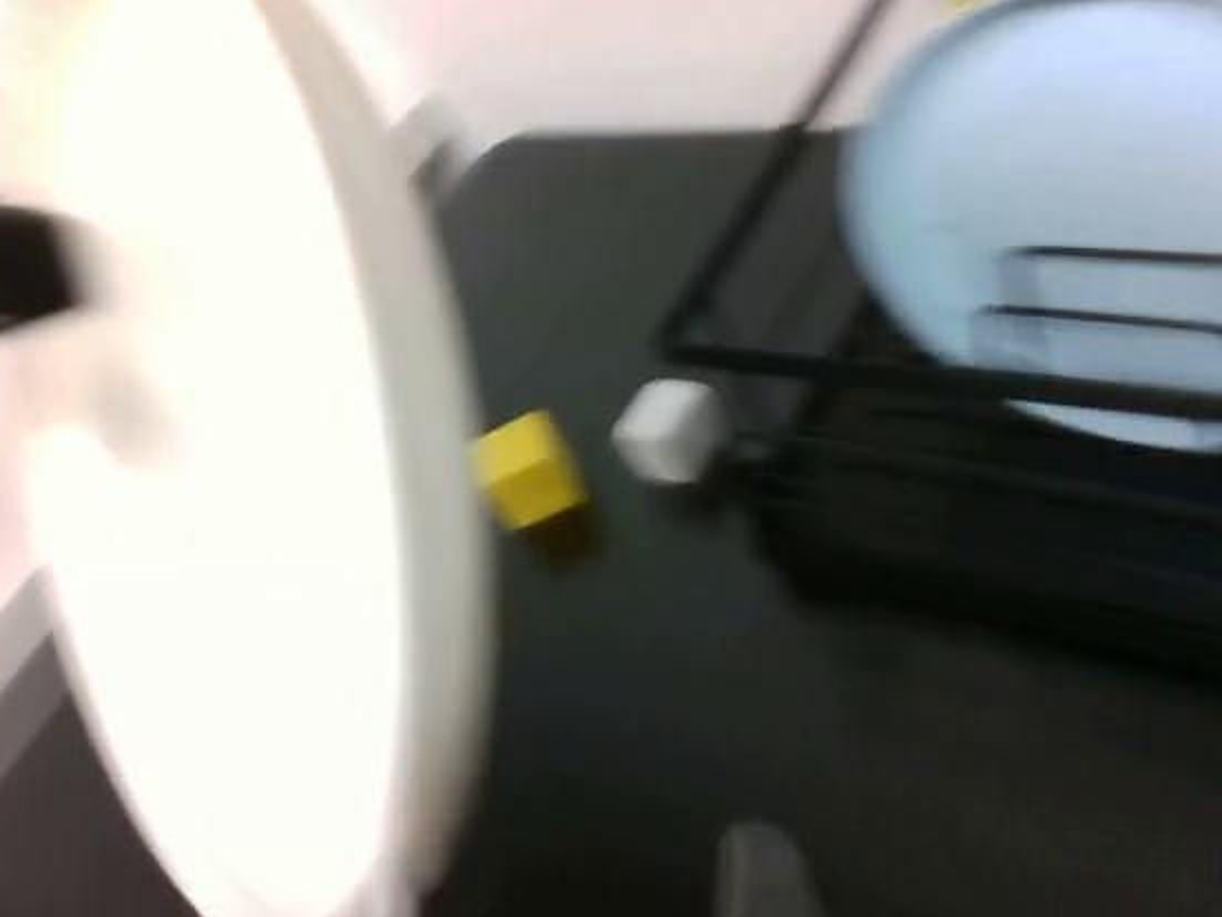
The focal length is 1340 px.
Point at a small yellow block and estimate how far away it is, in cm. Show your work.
Position in the image: (530, 479)
Opposite edges: (504, 425), (548, 519)
Apparent span = sqrt((548 - 504)^2 + (519 - 425)^2) = 104 px
True span ≈ 5.1 cm
Depth = focal length * true span / apparent span = 1340 * 5.1 / 104 = 65.7 cm
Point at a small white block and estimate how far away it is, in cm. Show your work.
Position in the image: (669, 435)
Opposite edges: (640, 477), (703, 383)
Apparent span = sqrt((703 - 640)^2 + (477 - 383)^2) = 113 px
True span ≈ 5.2 cm
Depth = focal length * true span / apparent span = 1340 * 5.2 / 113 = 61.7 cm
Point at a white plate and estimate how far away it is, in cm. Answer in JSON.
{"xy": [1057, 120], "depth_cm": 44.3}
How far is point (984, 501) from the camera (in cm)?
53.5
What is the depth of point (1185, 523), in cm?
49.3
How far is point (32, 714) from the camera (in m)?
0.726
